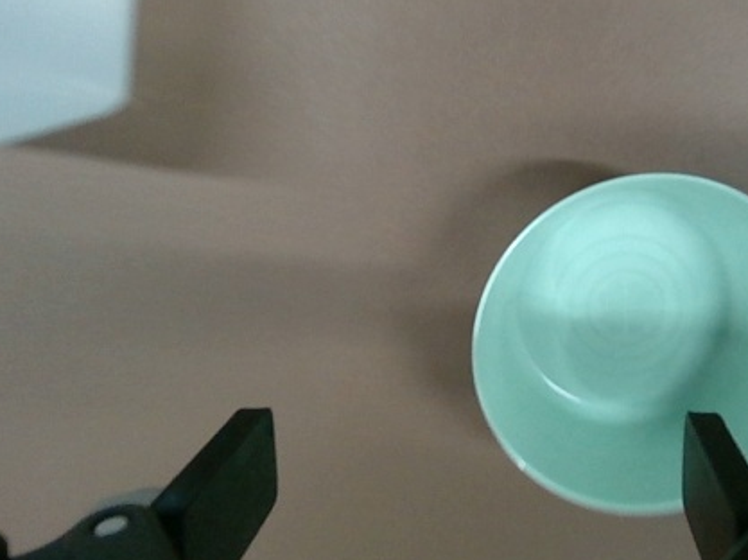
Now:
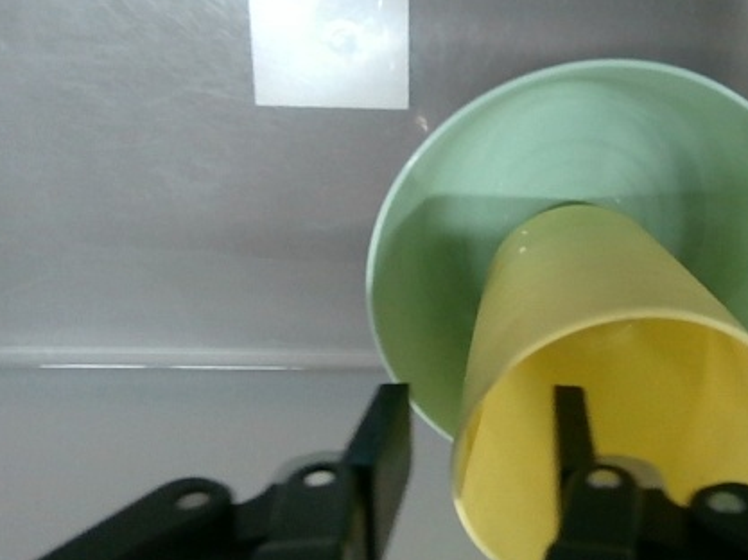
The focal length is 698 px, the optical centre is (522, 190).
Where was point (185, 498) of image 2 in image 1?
on the gripper
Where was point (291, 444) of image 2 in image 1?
out of view
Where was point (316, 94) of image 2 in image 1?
out of view
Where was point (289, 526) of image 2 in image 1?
on the gripper
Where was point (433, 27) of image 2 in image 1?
out of view
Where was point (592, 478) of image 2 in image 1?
on the gripper
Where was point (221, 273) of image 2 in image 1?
out of view
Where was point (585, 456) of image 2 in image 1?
on the gripper
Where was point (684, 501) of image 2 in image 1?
on the gripper
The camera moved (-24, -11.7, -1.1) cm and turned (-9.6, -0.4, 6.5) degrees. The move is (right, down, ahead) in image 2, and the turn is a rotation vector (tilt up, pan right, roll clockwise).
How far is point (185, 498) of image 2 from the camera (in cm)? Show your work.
In image 1: it moves with the camera, so can't triangulate
Estimated depth ≈ 10.9 cm
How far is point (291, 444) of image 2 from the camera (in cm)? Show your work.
In image 1: out of view, so can't triangulate
Estimated depth ≈ 23.2 cm
